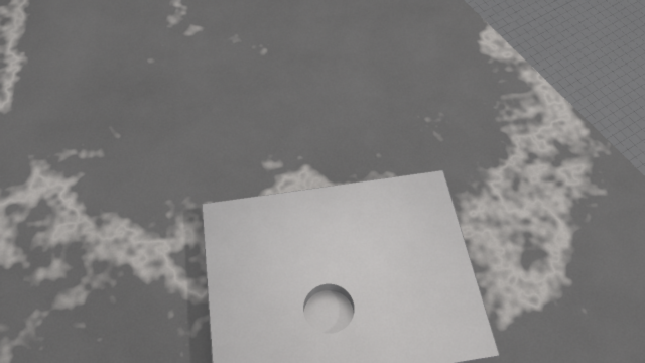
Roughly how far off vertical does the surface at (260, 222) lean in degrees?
90°
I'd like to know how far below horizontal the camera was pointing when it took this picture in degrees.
60°
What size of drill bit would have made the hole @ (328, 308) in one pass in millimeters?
21 millimetres
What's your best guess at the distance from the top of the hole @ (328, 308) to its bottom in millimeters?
8 millimetres
